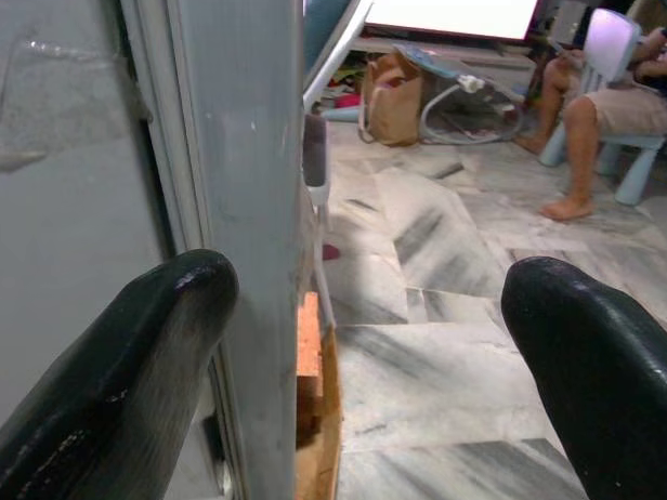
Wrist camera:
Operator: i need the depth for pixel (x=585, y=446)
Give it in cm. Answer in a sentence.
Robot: The camera is separated from pixel (x=585, y=446) by 7.2 centimetres.
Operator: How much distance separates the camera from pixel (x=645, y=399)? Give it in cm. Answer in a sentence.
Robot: The camera is separated from pixel (x=645, y=399) by 6.0 centimetres.
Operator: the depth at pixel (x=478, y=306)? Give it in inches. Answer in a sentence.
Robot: From the viewpoint of this photo, pixel (x=478, y=306) is 47.0 inches away.
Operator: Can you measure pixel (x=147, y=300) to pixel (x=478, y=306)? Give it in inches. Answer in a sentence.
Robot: The Euclidean distance from pixel (x=147, y=300) to pixel (x=478, y=306) measures 47.5 inches.
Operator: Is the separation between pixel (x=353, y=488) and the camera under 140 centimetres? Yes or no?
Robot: Yes
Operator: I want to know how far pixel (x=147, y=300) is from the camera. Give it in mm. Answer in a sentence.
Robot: From the lens, pixel (x=147, y=300) is about 74 millimetres away.
